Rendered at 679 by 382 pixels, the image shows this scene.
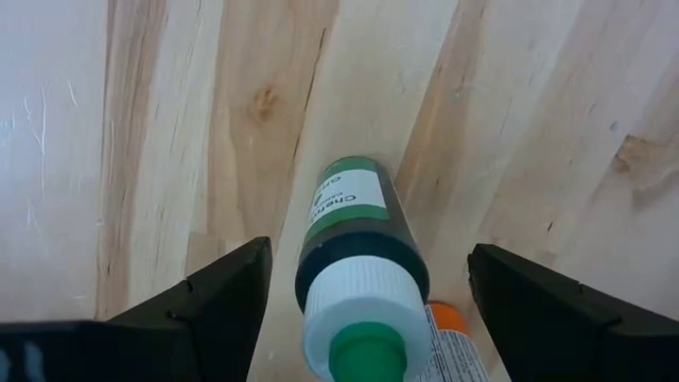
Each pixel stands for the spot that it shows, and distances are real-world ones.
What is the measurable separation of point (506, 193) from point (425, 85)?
63 millimetres

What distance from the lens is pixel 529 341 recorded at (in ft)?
0.256

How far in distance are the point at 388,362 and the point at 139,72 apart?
5.66 inches

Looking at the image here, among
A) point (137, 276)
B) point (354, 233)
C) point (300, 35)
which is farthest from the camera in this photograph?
point (137, 276)

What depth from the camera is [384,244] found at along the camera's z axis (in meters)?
0.082

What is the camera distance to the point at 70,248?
0.170 meters

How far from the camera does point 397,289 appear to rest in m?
0.070

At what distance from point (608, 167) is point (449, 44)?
0.302 ft

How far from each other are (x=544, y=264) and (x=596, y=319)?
0.403 ft

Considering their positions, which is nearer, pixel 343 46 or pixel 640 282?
pixel 343 46

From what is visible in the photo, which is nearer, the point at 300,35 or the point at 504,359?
the point at 504,359

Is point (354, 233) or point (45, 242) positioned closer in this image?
point (354, 233)

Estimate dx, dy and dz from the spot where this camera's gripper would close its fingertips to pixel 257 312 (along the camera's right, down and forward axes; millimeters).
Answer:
(-33, 12, -18)

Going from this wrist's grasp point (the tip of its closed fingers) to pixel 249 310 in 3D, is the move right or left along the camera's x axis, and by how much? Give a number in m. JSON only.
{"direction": "left", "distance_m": 0.033}

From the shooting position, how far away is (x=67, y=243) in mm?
169

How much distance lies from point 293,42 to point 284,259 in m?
0.100

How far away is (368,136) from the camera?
15.0cm

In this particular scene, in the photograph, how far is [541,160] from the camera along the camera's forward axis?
15.2 cm

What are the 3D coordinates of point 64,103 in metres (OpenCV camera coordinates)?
(-0.117, -0.038, 0.143)

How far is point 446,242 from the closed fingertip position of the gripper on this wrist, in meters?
0.071

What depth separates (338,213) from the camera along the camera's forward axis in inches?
3.77

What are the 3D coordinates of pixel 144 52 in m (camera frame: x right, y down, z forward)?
(-0.079, -0.057, 0.136)

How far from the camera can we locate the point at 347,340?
66mm

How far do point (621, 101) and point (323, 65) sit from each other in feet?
0.413

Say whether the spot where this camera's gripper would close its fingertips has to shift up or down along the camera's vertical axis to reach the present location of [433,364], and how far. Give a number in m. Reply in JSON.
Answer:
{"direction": "down", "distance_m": 0.051}

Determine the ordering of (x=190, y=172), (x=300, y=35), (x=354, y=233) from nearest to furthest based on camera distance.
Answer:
(x=354, y=233), (x=300, y=35), (x=190, y=172)

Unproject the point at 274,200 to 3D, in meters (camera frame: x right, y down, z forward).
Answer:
(-0.032, 0.003, 0.160)
